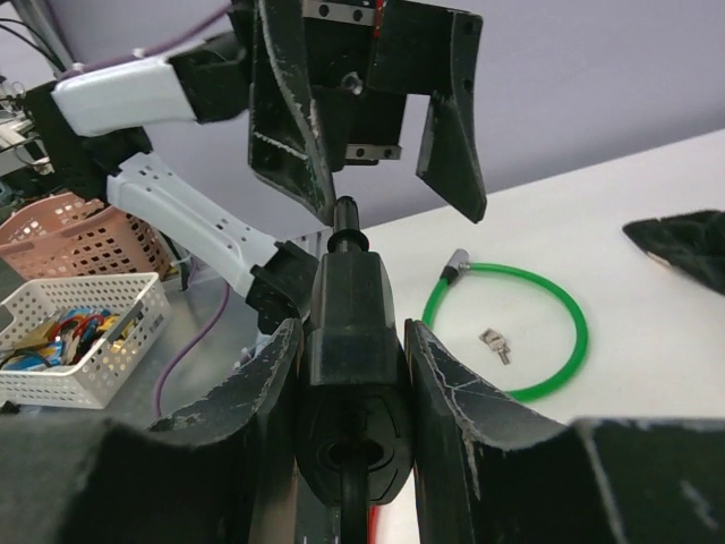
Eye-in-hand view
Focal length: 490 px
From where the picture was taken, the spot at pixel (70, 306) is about 0.85 meters away.
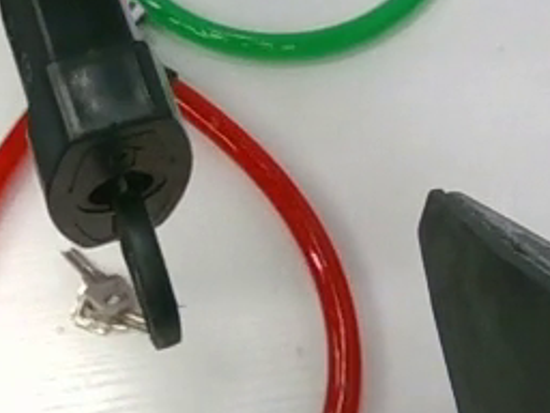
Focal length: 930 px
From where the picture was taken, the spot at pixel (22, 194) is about 0.40 meters away.
